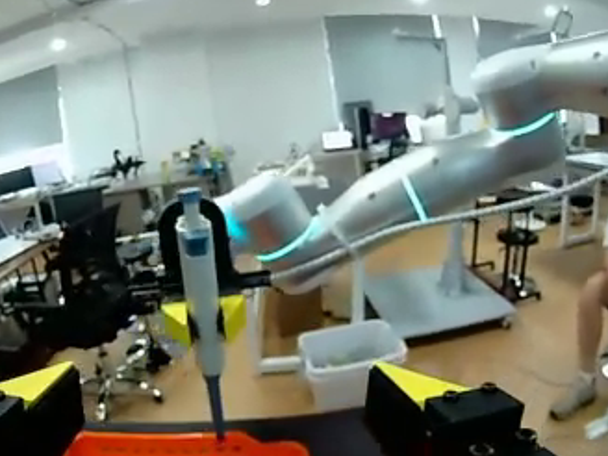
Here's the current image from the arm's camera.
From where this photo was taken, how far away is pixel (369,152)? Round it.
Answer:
467 cm
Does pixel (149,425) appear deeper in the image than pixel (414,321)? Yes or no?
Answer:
no
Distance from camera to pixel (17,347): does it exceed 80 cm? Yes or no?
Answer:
yes
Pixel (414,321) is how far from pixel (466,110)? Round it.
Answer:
113 cm
